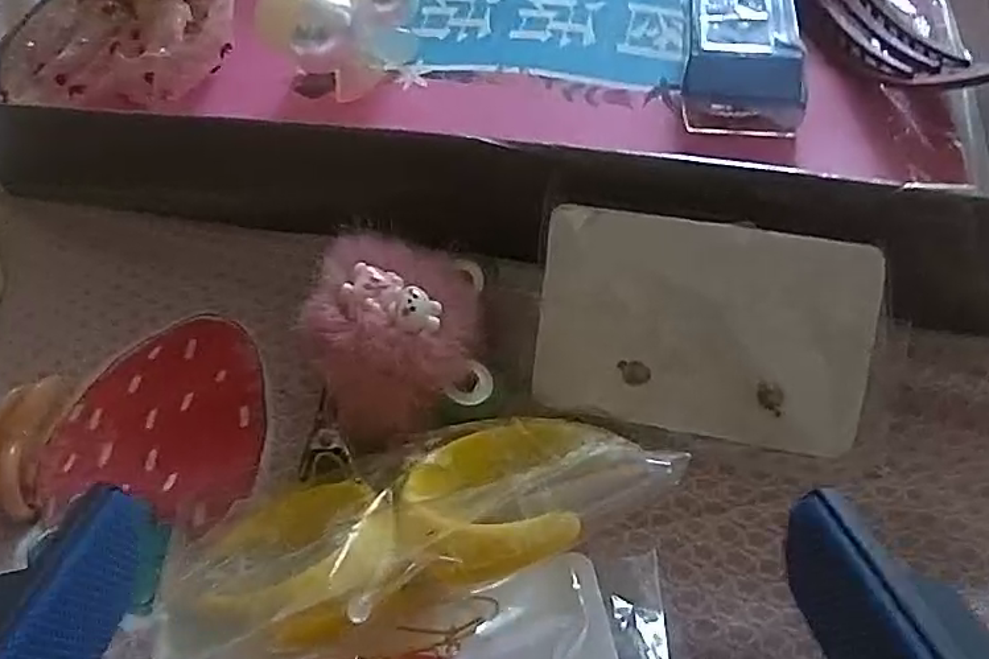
Question: In image coordinates where x increases rightward, what sign, positive or negative, does the horizontal displacement from the brown hair clip at (853, 11) to the fuzzy pink clip at (387, 344) have?
a: negative b: positive
Answer: a

Question: If a scanner swept across the photo starting from its right edge, which would it reach first, the white earring card at (704, 333) or the fuzzy pink clip at (387, 344)?
a: the white earring card b: the fuzzy pink clip
Answer: a

Question: If a grayscale depth render shows close things white and distant things black, which would be whiter, the brown hair clip at (853, 11) or the fuzzy pink clip at (387, 344)?
a: the brown hair clip b: the fuzzy pink clip
Answer: b

Question: If this photo were rotated 90 degrees clockwise, would the white earring card at (704, 333) be below or above the strawberry clip at (164, 424)?
a: below b: above
Answer: a

Question: Does a band rising from the image's bottom edge touch the fuzzy pink clip at (387, 344) before it touches the brown hair clip at (853, 11)?
a: no b: yes
Answer: b

Question: Suppose the image is rotated 180 degrees. Which of the brown hair clip at (853, 11) or the strawberry clip at (164, 424) would end up nearer the bottom edge?
a: the strawberry clip b: the brown hair clip
Answer: b

